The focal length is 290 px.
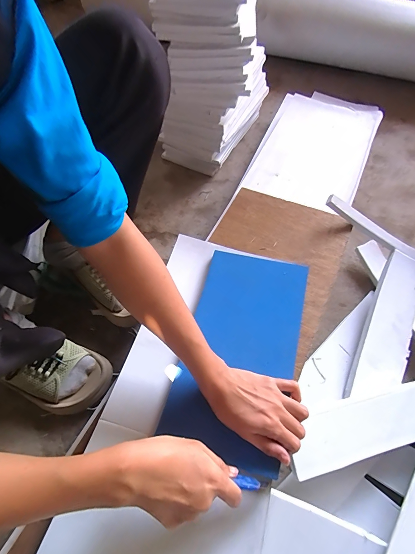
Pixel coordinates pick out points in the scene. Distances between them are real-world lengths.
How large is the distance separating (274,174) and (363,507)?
592 millimetres

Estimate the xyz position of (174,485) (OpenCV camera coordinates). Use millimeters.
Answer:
(-29, 186, 260)

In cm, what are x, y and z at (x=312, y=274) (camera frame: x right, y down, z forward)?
(17.4, -0.3, 48.4)

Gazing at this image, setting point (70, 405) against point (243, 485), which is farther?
point (70, 405)

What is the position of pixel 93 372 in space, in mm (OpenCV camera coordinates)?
(-184, 155, 471)

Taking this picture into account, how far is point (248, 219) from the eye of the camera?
21.65 inches

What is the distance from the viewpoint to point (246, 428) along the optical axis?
0.328 m

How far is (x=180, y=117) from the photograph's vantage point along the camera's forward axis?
643 mm

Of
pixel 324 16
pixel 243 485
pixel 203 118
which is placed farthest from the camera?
pixel 324 16

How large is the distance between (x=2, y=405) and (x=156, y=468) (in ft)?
1.186

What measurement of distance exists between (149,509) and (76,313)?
0.395m

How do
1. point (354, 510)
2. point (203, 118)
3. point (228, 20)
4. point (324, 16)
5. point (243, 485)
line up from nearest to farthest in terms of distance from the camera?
point (243, 485) → point (354, 510) → point (228, 20) → point (203, 118) → point (324, 16)

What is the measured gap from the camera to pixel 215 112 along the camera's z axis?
606 millimetres

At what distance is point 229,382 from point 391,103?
1.056 metres

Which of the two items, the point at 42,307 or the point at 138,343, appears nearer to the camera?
the point at 138,343

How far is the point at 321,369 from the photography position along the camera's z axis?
477 mm

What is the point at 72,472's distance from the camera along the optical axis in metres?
0.241

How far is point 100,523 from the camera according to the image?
1.034 feet

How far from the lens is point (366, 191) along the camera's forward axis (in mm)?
692

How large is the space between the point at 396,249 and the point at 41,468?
1.957ft

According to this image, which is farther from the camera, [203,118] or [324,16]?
[324,16]

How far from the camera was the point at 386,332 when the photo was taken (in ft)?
1.614

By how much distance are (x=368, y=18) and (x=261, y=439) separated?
3.698 feet
